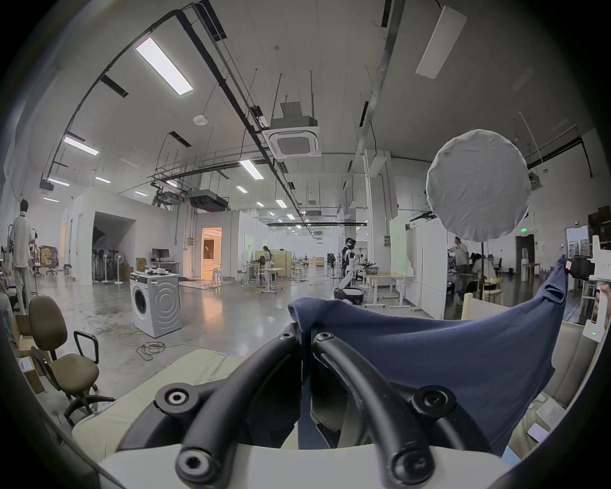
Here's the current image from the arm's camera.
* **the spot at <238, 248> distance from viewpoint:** 672.7 cm
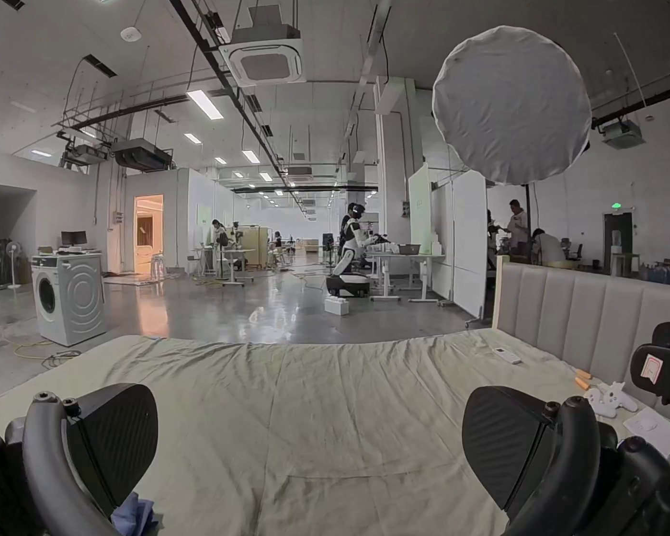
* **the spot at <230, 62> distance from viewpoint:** 261.1 cm
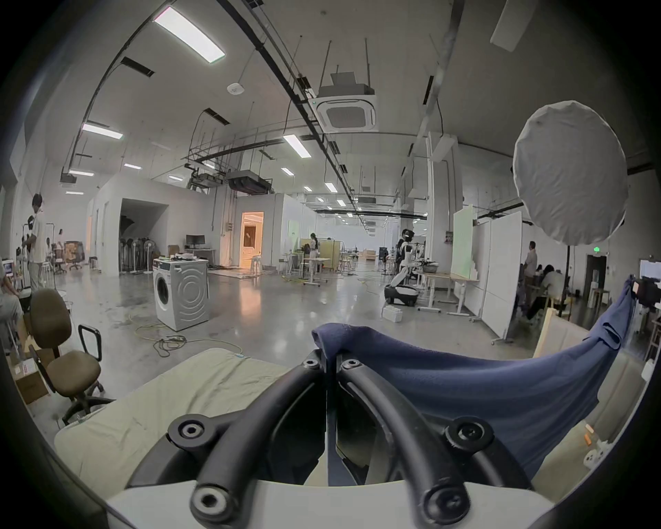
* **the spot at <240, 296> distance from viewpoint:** 374.0 cm
